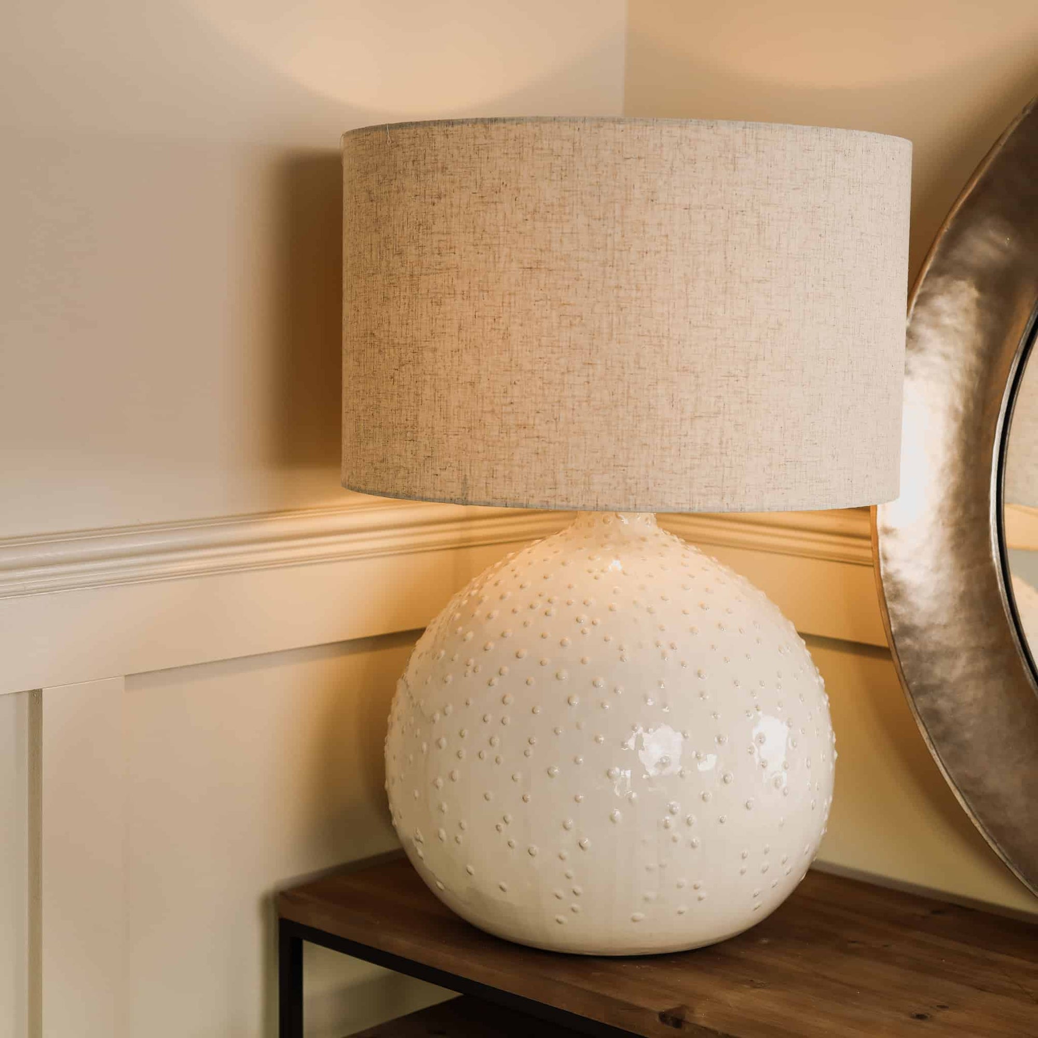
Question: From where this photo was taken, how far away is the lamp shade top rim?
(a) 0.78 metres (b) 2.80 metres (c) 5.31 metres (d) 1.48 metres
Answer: (d)

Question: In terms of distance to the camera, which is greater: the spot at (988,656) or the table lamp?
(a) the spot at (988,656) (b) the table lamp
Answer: (a)

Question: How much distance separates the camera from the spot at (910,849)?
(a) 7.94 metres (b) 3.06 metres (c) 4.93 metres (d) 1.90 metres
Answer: (d)

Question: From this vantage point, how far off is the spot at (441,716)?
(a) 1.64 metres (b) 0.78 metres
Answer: (a)

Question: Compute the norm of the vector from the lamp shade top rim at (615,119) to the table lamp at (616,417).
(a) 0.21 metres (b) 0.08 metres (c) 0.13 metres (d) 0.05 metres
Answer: (a)

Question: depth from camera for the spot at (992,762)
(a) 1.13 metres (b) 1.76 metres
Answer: (b)

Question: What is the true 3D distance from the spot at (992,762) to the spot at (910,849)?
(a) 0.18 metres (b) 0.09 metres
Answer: (a)

